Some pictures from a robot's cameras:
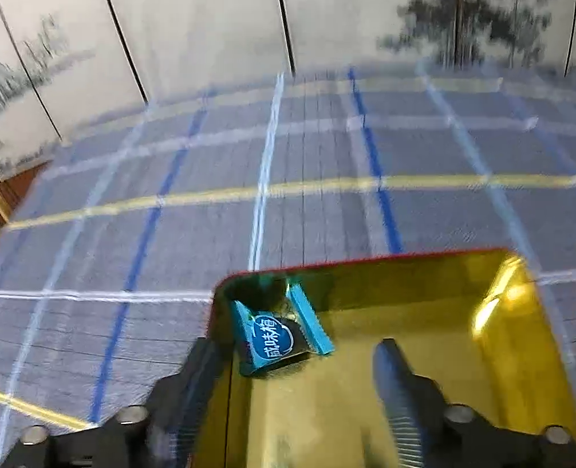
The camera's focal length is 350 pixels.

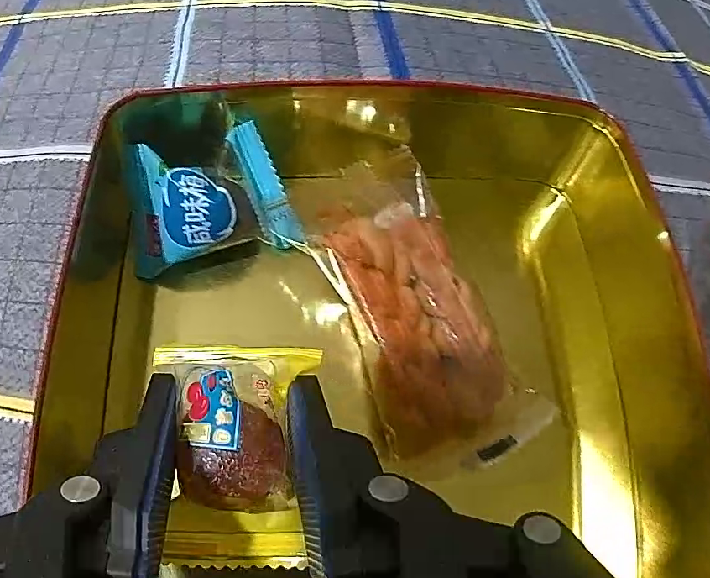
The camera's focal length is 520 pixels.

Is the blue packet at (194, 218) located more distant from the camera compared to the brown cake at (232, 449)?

Yep.

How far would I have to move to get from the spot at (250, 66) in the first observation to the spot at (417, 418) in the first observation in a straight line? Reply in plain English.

I'd say 1066 millimeters.

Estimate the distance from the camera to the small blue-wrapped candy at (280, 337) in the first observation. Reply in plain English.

Its depth is about 181 millimeters.

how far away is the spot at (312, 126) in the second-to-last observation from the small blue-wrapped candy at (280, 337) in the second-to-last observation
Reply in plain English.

It's about 265 millimeters.

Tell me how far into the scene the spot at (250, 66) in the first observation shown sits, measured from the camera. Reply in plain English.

It's 974 millimeters away.

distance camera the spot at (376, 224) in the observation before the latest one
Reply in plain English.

I'd estimate 264 millimeters.

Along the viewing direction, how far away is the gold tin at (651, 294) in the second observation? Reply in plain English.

Close to 149 millimeters.

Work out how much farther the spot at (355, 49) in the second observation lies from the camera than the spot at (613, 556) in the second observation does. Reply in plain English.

About 86 millimeters.

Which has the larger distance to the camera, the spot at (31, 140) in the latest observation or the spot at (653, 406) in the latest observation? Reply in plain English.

I'd go with the spot at (31, 140) in the latest observation.

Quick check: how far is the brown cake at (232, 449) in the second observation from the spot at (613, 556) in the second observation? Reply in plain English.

Approximately 137 millimeters.

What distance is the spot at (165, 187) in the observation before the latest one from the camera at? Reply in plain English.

Roughly 345 millimeters from the viewpoint.

